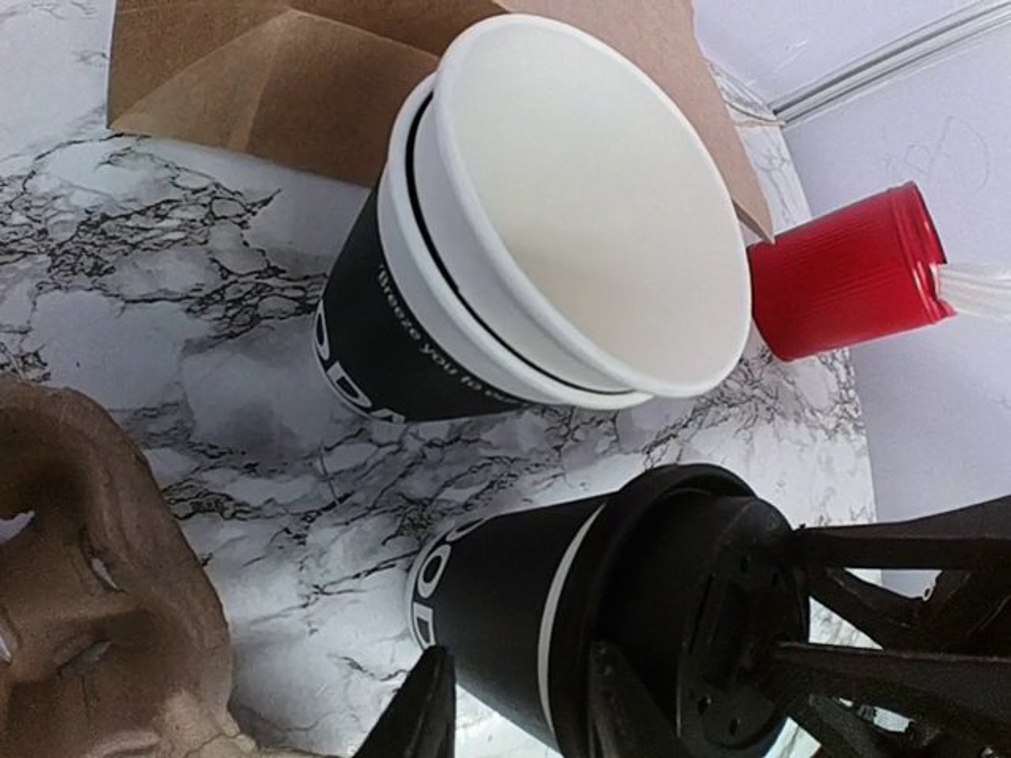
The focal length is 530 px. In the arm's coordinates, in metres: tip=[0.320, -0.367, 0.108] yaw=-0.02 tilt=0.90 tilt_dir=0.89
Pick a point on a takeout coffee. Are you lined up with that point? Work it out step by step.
Takeout coffee: at (542, 251)
Where the gripper would land if lowered vertically: (346, 597)
Error right in the picture ≈ 0.038 m
Error up in the picture ≈ 0.111 m
Picture right, in the arm's axes = (cos(yaw), sin(yaw)) = (cos(-0.02), sin(-0.02)) = (1.000, -0.020)
Picture up, in the arm's axes = (-sin(yaw), cos(yaw)) = (0.020, 1.000)
Move = error right · picture right + error up · picture up = 0.038 · (1.000, -0.020) + 0.111 · (0.020, 1.000) = (0.040, 0.110) m
New position = tip + move = (0.320, -0.367) + (0.040, 0.110) = (0.360, -0.257) m
Length of the move = √(0.040² + 0.110²) = 0.117 m
Lined up (within 0.02 m)? 0.117 ≥ 0.02, so no
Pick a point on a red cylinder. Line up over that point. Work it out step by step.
Red cylinder: at (844, 280)
Where the gripper would land if lowered vertically: (346, 597)
Error right in the picture ≈ 0.309 m
Error up in the picture ≈ 0.177 m
Picture right, in the arm's axes = (cos(yaw), sin(yaw)) = (cos(-0.02), sin(-0.02)) = (1.000, -0.020)
Picture up, in the arm's axes = (-sin(yaw), cos(yaw)) = (0.020, 1.000)
Move = error right · picture right + error up · picture up = 0.309 · (1.000, -0.020) + 0.177 · (0.020, 1.000) = (0.313, 0.171) m
New position = tip + move = (0.320, -0.367) + (0.313, 0.171) = (0.633, -0.196) m
Length of the move = √(0.313² + 0.171²) = 0.357 m
Lined up before the move (within 0.02 m)? 0.357 ≥ 0.02, so no
